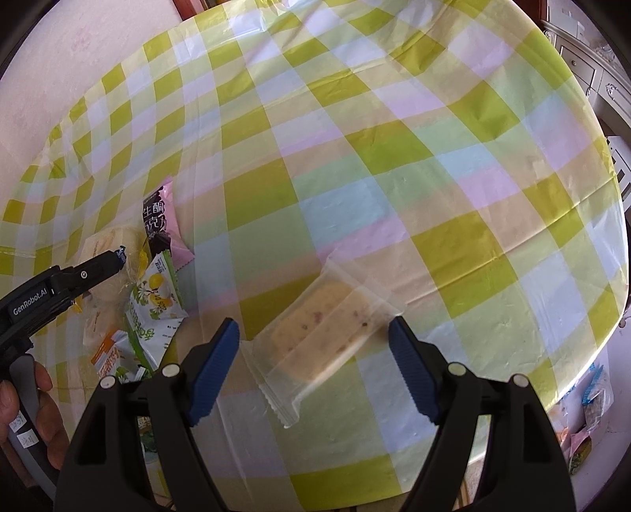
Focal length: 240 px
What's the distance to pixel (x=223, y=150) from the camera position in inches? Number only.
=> 8.7
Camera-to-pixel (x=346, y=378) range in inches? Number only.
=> 4.5
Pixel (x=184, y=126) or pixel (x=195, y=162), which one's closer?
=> pixel (x=195, y=162)
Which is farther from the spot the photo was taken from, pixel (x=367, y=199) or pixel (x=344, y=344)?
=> pixel (x=367, y=199)
